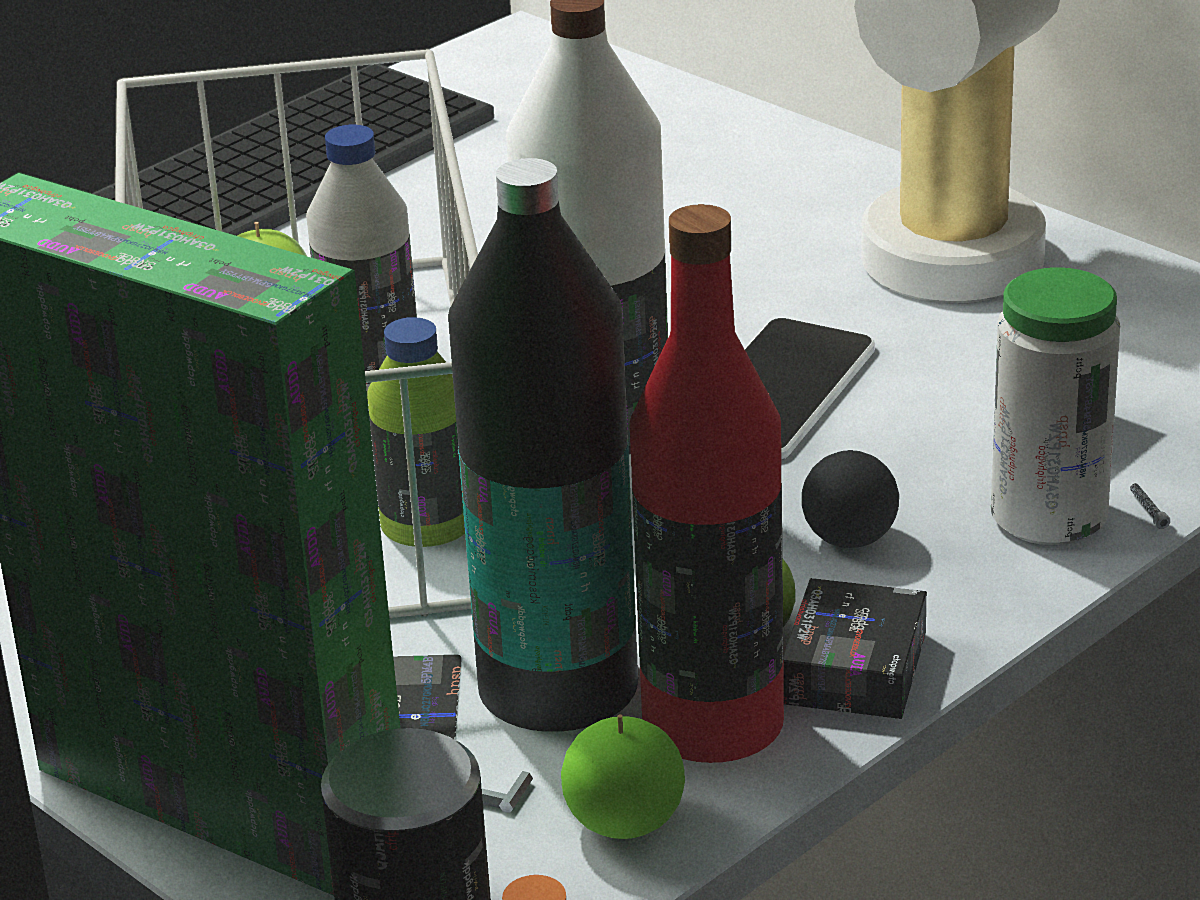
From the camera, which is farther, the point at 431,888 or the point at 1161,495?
the point at 1161,495

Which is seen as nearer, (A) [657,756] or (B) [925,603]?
(A) [657,756]

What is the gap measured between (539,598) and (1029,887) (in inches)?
38.57

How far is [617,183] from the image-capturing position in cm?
157.1

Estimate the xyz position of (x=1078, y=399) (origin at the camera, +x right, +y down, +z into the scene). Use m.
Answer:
(0.268, -0.028, 1.579)

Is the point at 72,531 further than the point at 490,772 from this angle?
No

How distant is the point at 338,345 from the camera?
1.269 m

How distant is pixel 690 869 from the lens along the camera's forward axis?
1409 mm

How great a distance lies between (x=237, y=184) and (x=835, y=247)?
1.435ft

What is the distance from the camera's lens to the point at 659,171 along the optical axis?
1.598m

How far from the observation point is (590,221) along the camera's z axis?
5.181ft

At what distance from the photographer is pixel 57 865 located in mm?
2891

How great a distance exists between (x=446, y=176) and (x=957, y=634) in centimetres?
47.9

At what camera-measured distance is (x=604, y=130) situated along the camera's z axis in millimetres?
1561

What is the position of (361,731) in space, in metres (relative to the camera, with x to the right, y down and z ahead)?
(-0.116, 0.137, 1.371)

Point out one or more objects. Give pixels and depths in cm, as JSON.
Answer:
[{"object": "bottle", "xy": [544, 466], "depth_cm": 141.9}]

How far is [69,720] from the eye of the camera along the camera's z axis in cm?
145.9

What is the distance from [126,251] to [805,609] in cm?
45.2
